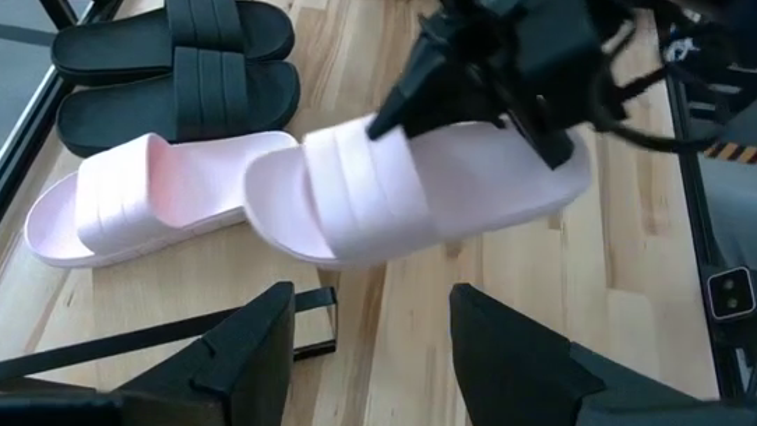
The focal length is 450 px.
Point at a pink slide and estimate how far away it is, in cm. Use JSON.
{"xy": [150, 194], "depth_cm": 38.4}
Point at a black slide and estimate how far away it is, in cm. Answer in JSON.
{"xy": [225, 98], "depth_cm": 42.7}
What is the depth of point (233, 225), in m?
0.439
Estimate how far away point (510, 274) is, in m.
0.463
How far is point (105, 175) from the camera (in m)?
0.389
